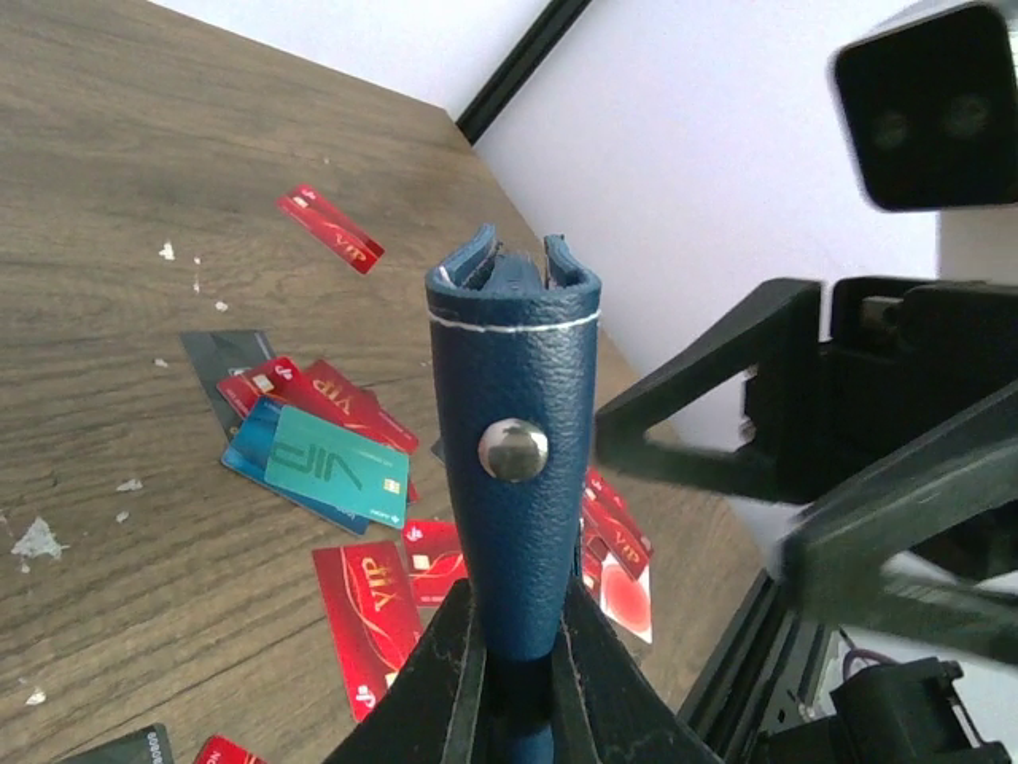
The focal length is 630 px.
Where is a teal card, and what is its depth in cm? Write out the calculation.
Position in the image: (320, 460)
Endpoints: (273, 443), (407, 489)
Apparent size = sqrt((407 - 273)^2 + (489 - 443)^2) = 142 px
Actual size: about 8.5 cm
Distance = focal length * actual size / apparent size = 630 * 8.5 / 142 = 37.7 cm
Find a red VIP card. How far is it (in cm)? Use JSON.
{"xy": [361, 576], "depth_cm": 33.2}
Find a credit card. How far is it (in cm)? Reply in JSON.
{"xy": [245, 454], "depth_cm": 32.5}
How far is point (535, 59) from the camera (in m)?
0.82
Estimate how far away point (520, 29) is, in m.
0.81
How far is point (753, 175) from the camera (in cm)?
70.5
